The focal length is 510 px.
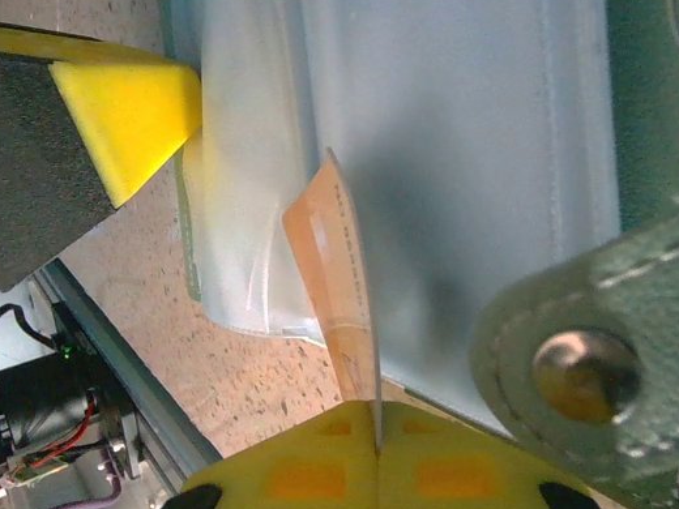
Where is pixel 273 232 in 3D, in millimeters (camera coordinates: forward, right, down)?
(135, -17, -6)

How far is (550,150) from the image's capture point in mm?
70

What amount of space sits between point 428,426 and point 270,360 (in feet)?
0.337

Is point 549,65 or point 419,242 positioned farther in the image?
point 419,242

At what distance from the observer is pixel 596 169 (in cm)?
6.7

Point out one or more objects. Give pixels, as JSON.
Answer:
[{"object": "strap", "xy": [630, 311]}]

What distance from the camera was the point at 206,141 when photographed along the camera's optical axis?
144 mm

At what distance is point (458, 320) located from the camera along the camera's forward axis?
94 mm

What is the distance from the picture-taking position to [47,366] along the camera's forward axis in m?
0.415

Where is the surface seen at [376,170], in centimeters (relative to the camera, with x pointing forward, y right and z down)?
(9.9, 0.7, -1.6)

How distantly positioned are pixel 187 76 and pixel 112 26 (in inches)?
4.26

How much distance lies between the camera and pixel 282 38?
113 mm

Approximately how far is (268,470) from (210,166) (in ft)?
0.318

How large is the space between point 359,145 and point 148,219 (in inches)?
6.59

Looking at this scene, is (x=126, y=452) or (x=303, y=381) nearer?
(x=303, y=381)

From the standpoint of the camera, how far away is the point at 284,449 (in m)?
0.074

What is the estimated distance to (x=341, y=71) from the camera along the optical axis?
99mm

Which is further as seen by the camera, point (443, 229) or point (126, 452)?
point (126, 452)
